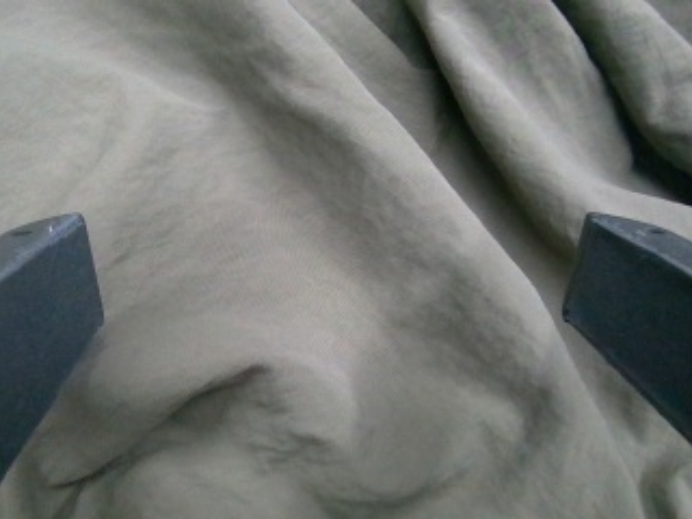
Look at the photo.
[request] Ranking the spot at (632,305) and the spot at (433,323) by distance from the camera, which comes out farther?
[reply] The spot at (433,323)
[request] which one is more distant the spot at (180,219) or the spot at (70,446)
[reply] The spot at (180,219)
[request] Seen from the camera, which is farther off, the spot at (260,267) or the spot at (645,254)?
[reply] The spot at (260,267)
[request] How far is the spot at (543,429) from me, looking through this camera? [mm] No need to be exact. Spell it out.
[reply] One hundred thirteen millimetres
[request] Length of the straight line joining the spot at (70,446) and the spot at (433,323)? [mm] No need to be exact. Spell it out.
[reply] Eighty-three millimetres
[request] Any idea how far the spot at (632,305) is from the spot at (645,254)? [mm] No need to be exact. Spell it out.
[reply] Nine millimetres
